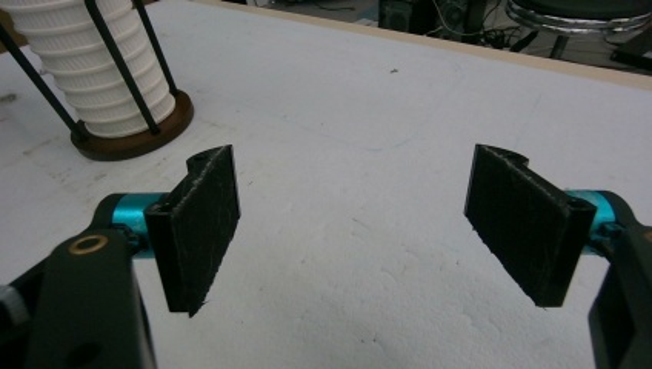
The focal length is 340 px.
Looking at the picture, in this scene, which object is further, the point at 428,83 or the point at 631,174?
the point at 428,83

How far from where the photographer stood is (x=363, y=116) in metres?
0.296

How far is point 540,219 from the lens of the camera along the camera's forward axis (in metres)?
0.077

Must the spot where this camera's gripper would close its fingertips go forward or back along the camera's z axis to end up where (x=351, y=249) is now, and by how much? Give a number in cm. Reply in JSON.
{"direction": "forward", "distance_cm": 8.5}

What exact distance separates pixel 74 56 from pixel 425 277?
277 millimetres

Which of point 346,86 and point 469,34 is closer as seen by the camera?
point 346,86

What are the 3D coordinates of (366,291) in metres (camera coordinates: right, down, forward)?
(0.022, 0.057, 0.178)

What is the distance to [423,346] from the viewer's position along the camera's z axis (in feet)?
0.512

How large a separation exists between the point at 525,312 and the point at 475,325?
0.085 ft

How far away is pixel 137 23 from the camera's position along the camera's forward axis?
262mm

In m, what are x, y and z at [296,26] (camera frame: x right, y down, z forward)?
(-0.043, -0.225, 0.477)

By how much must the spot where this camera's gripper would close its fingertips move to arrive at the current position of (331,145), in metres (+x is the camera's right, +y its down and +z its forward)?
(-0.005, -0.038, 0.158)

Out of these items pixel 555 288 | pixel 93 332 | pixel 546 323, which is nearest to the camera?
pixel 93 332

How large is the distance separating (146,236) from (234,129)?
23.2cm

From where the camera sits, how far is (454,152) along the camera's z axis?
0.829 feet

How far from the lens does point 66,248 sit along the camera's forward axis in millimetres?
66

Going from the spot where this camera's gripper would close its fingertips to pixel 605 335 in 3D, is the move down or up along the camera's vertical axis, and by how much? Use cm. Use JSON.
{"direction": "down", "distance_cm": 2.4}

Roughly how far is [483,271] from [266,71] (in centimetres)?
30.5

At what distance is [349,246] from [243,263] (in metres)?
0.063

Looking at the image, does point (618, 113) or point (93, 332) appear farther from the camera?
point (618, 113)

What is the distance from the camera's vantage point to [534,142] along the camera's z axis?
0.834 feet

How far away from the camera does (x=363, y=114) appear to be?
29.9 cm

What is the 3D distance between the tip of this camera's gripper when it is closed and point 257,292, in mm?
99

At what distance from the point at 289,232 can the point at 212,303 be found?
0.195 ft

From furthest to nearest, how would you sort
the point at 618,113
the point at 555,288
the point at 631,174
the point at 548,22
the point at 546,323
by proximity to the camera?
the point at 548,22
the point at 618,113
the point at 631,174
the point at 546,323
the point at 555,288

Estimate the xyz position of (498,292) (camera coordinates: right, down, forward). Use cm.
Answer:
(8.9, 5.6, 17.2)

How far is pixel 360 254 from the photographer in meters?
0.195
